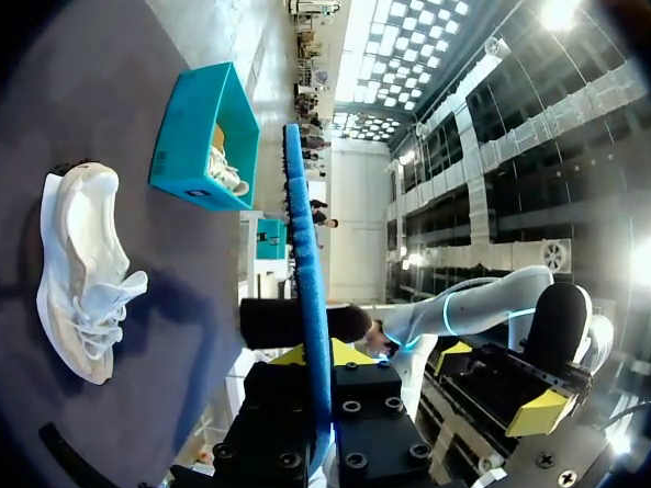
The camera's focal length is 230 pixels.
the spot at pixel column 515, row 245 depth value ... 4266 millimetres
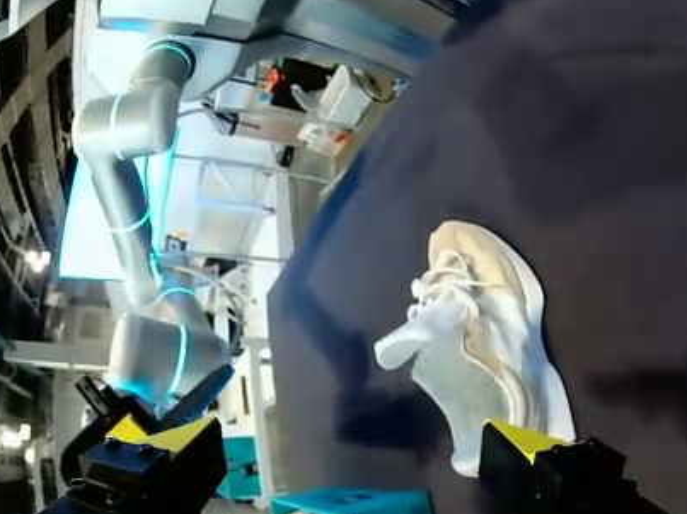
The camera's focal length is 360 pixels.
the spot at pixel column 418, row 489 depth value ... 443 millimetres
